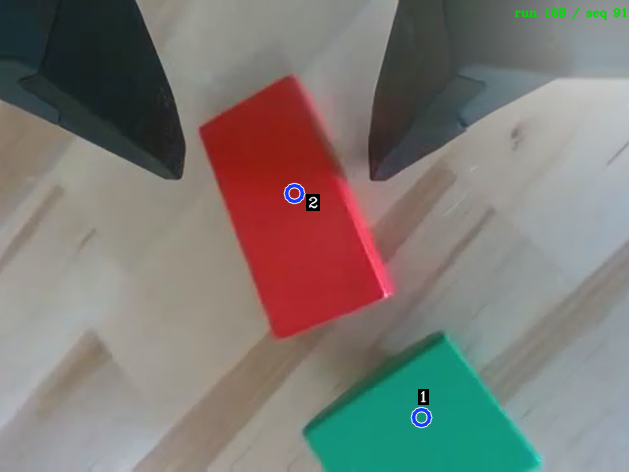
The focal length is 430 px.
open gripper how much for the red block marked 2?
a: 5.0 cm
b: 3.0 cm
b
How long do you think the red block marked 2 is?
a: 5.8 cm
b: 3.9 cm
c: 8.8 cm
a
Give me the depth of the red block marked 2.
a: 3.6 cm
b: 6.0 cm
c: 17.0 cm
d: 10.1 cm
d
